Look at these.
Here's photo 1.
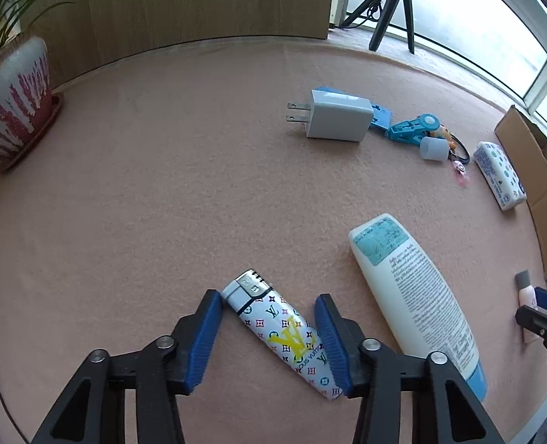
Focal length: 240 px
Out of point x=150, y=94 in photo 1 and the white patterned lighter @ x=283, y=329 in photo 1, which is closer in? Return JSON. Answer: {"result": "white patterned lighter @ x=283, y=329 in photo 1"}
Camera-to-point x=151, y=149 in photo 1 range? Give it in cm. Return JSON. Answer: {"result_cm": 15.9}
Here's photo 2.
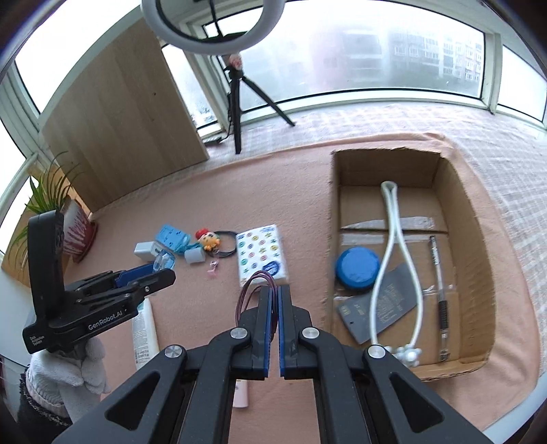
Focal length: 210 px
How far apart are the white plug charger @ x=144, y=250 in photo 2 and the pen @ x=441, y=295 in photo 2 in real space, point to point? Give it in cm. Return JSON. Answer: {"result_cm": 41.8}
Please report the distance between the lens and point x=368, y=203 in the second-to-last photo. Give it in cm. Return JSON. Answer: {"result_cm": 14.6}
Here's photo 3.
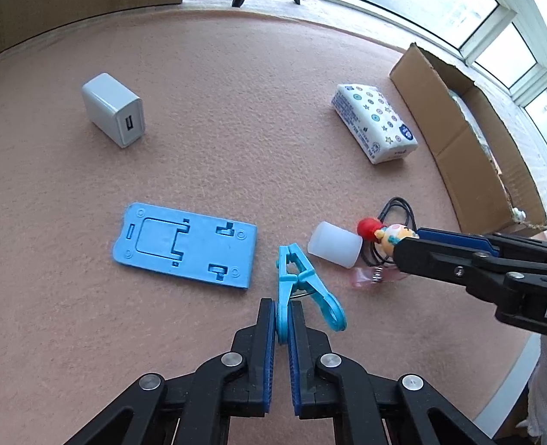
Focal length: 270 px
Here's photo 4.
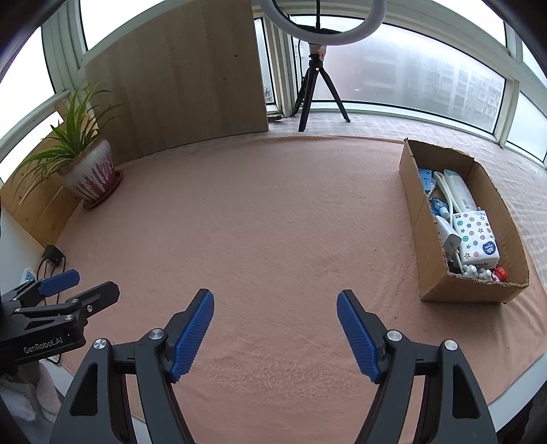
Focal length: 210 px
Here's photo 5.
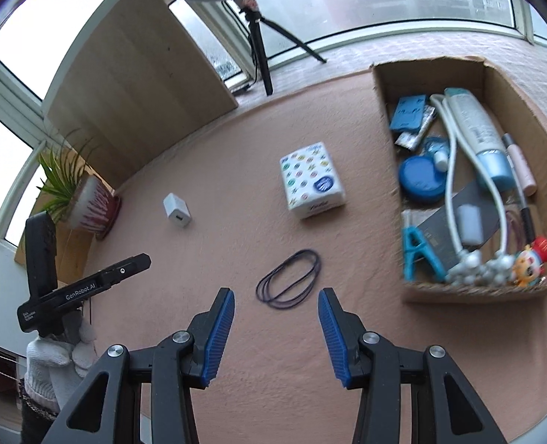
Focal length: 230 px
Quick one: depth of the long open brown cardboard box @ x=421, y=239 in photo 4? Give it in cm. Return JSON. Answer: {"result_cm": 20.7}
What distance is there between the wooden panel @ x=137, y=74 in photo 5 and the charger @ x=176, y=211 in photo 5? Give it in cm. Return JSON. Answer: {"result_cm": 36.4}
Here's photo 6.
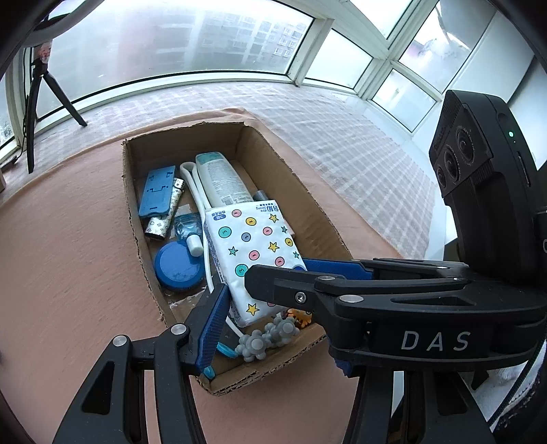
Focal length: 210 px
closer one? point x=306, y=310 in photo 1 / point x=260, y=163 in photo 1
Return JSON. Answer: {"result": "point x=306, y=310 in photo 1"}
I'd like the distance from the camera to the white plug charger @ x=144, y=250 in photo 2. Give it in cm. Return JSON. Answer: {"result_cm": 29.4}
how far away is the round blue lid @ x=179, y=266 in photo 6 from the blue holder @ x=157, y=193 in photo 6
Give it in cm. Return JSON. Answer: {"result_cm": 8.8}
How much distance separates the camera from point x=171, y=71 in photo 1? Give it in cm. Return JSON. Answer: {"result_cm": 21.6}
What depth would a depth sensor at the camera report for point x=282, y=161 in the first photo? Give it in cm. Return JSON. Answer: {"result_cm": 15.7}
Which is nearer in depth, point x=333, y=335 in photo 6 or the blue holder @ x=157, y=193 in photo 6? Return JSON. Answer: {"result": "point x=333, y=335 in photo 6"}
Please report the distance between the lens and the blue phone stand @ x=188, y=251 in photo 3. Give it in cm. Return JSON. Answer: {"result_cm": 13.0}
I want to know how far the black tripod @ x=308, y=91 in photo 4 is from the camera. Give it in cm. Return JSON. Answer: {"result_cm": 38.3}
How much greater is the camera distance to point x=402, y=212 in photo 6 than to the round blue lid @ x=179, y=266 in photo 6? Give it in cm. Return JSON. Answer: {"result_cm": 24.7}
